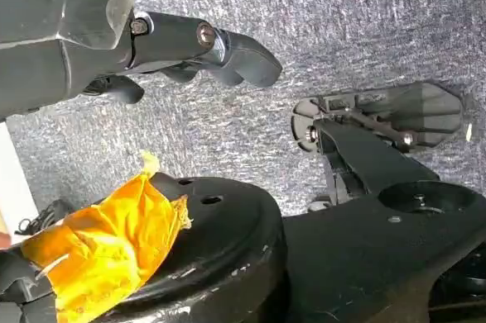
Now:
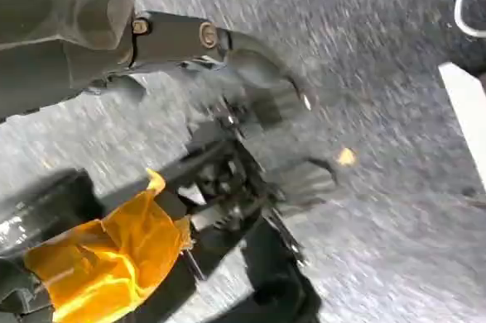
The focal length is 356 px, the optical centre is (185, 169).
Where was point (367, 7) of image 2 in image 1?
out of view
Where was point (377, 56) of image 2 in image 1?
out of view
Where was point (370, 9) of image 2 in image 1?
out of view
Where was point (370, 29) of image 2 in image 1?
out of view
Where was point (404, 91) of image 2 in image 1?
out of view
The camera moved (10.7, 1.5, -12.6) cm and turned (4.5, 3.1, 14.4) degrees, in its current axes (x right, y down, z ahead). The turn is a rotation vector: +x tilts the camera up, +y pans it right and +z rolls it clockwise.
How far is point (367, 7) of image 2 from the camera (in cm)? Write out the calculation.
Match in image 1: out of view, so can't triangulate
Depth ~ 59.4 cm
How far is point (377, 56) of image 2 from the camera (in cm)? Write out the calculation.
Match in image 1: out of view, so can't triangulate
Depth ~ 62.1 cm
